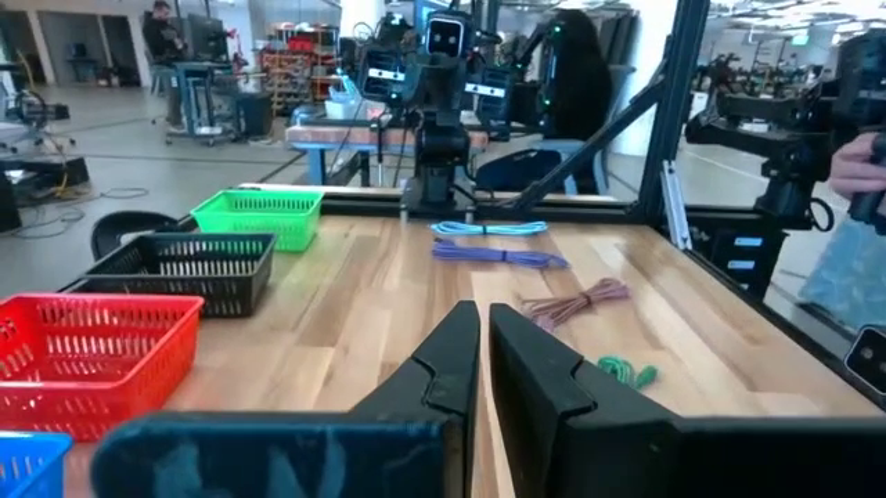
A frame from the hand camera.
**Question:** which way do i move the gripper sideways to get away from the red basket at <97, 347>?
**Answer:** right

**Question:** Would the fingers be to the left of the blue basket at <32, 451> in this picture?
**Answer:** No

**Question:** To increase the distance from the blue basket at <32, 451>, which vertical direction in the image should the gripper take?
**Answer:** up

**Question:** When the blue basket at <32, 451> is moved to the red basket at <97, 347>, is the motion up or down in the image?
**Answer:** up

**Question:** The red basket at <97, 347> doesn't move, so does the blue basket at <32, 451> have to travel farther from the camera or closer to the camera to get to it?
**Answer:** farther

